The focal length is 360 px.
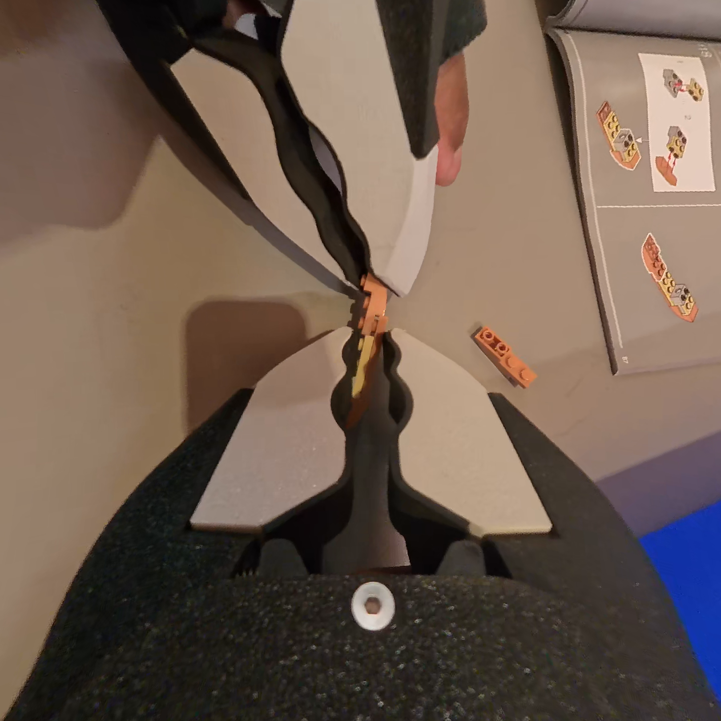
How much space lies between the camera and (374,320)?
134mm

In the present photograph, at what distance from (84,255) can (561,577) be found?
7.25 inches

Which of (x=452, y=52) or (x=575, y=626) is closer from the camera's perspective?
(x=575, y=626)

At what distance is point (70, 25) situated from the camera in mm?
156

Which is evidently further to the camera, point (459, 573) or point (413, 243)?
point (413, 243)

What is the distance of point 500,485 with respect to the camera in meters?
0.070

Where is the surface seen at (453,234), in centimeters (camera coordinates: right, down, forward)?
(4.5, -6.1, 17.1)

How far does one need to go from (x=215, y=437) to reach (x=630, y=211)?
226 millimetres

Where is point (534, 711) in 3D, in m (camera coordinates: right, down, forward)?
(0.020, 0.040, 0.041)

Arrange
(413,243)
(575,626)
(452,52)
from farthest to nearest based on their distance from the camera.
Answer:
(413,243) → (452,52) → (575,626)

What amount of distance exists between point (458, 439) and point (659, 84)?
245mm

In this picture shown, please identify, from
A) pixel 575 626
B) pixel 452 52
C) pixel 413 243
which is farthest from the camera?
pixel 413 243

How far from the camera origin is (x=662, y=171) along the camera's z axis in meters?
0.190

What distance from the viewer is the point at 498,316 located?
0.169 metres

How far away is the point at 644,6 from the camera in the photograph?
18.0cm

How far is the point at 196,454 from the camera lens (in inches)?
3.06

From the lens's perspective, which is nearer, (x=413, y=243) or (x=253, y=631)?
(x=253, y=631)

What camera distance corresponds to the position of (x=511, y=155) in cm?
18.2

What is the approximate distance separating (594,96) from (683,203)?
0.077 meters

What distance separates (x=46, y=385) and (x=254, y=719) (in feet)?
0.482

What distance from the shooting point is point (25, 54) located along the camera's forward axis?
0.499 ft

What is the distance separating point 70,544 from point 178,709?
0.415 feet

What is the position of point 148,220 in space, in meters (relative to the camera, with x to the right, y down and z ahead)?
(-0.088, -0.058, 0.151)
